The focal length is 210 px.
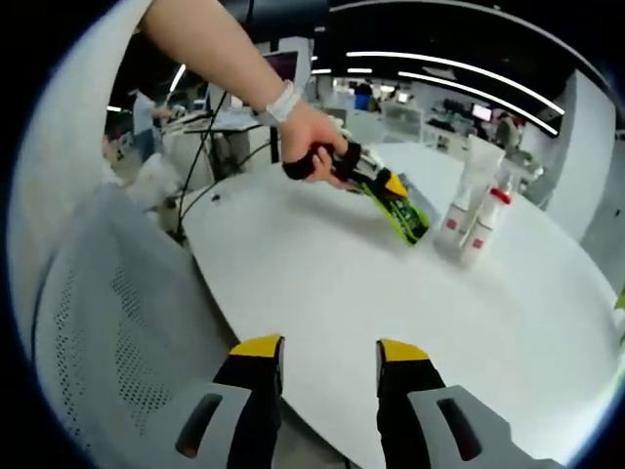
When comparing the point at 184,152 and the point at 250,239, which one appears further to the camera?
the point at 184,152

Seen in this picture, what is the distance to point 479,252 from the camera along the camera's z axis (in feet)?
0.802

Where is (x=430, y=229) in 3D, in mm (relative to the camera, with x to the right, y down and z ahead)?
(194, -28, 348)

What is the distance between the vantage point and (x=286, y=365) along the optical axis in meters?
0.168

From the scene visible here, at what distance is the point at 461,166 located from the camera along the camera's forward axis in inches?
30.57

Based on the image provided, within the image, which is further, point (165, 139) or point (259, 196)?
point (165, 139)

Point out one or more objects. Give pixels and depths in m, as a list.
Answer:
- white tube [476, 180]: 0.234 m
- red-capped bottle [482, 226]: 0.224 m
- white counter [392, 293]: 0.238 m

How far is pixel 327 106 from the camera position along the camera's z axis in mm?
2779

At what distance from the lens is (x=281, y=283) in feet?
0.792

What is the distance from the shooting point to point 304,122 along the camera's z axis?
0.690 feet

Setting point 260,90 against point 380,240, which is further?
point 380,240

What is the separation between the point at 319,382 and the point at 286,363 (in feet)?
0.117

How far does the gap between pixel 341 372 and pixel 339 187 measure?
0.235 meters

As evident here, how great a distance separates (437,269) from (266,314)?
0.789 feet

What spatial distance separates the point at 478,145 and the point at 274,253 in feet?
1.103

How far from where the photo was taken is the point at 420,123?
1503 mm

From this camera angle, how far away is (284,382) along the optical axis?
155 mm

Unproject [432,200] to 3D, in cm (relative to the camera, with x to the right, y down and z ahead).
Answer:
(25.5, -10.4, 44.1)
